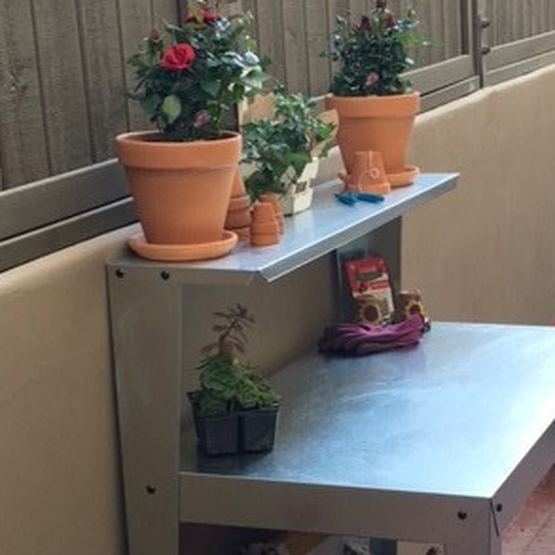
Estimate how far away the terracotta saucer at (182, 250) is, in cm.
260.0
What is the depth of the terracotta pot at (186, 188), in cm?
256.4
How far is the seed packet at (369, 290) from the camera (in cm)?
360.0
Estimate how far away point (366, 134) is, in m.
3.377
